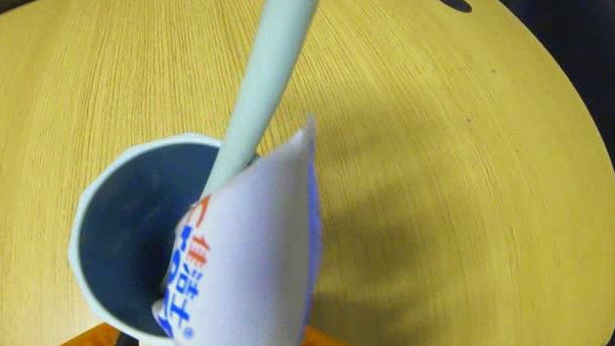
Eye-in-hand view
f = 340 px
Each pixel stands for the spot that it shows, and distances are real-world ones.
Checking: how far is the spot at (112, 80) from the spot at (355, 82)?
Approx. 20cm

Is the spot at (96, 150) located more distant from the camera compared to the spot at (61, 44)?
No

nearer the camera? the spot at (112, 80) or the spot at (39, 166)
The spot at (39, 166)

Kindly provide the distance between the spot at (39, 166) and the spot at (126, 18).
Approx. 20cm

